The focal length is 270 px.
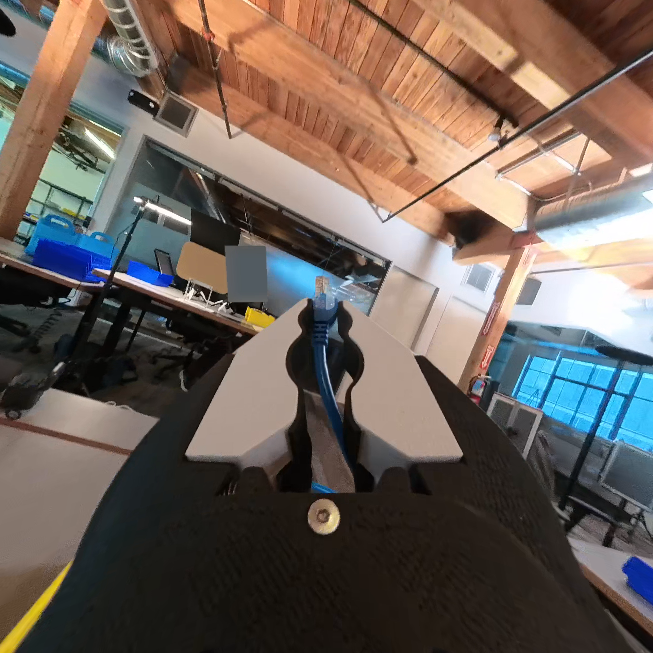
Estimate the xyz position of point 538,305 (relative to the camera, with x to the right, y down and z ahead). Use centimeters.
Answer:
(340.3, -33.5, 439.0)

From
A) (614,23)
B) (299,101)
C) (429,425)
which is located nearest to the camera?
(429,425)

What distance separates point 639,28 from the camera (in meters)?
1.632

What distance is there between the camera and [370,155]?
370.5cm

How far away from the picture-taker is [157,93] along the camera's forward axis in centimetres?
330.5

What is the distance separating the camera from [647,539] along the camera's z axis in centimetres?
334.2

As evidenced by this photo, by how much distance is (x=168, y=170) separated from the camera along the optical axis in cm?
366.6

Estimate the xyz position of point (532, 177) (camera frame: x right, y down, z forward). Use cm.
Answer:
(223.9, -162.0, 298.3)

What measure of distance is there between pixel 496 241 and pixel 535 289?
1.373 m

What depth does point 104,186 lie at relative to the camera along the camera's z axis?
336.3 cm

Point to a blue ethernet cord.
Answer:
(327, 381)

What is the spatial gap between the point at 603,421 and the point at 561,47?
17.492ft

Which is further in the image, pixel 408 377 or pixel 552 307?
pixel 552 307

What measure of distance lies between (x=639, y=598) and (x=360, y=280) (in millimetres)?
3854

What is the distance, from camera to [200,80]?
11.301ft

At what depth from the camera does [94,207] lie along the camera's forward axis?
3357 millimetres

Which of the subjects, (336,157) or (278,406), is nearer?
(278,406)

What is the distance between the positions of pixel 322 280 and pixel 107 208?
176.30 inches
